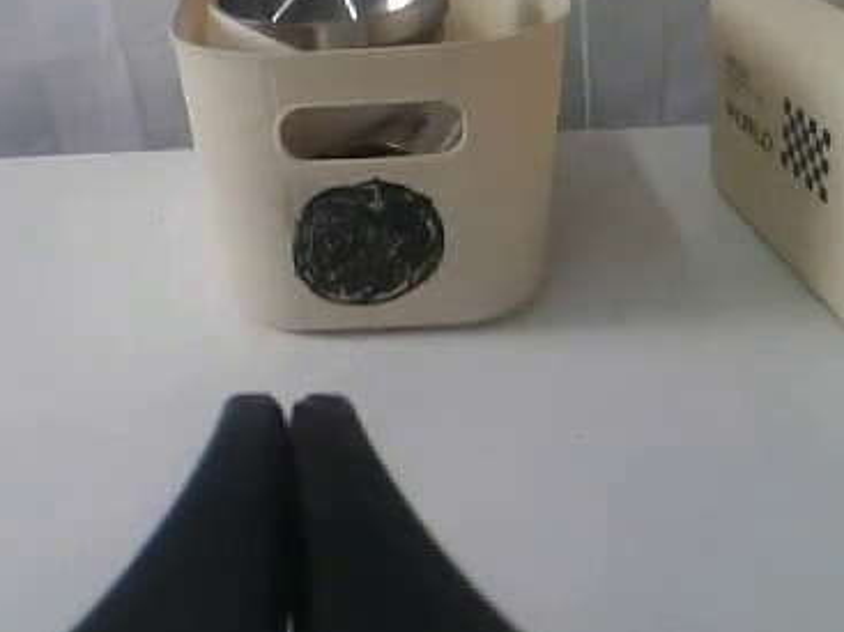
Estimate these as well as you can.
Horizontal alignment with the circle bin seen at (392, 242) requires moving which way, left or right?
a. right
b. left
a
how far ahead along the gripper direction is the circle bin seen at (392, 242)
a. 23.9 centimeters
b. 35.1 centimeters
b
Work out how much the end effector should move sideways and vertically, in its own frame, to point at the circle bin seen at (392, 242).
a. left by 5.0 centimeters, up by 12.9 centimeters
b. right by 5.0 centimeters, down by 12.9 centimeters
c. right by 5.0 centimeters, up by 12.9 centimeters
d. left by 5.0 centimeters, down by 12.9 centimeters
b
